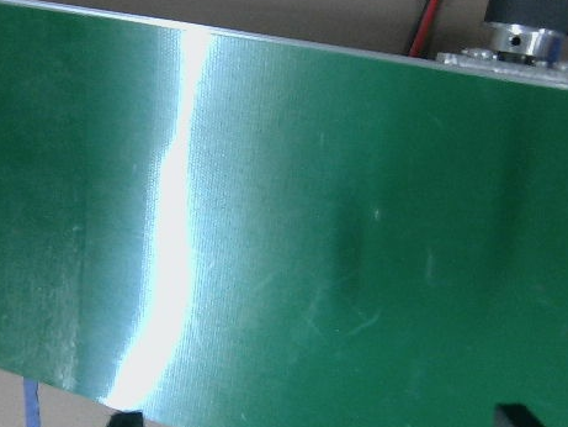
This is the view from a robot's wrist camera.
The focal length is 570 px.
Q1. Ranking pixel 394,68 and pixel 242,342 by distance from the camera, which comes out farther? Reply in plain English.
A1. The more distant is pixel 242,342.

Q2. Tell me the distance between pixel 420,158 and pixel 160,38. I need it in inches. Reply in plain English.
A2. I'd say 3.7 inches.

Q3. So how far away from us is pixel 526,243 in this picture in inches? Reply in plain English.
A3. Maybe 6.9 inches.

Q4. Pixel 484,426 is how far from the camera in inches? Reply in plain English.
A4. Around 7.6 inches.

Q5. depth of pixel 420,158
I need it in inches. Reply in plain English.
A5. Roughly 7.0 inches from the viewpoint.

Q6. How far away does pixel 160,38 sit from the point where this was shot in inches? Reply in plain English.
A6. Maybe 7.4 inches.

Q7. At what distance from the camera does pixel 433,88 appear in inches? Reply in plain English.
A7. About 6.7 inches.

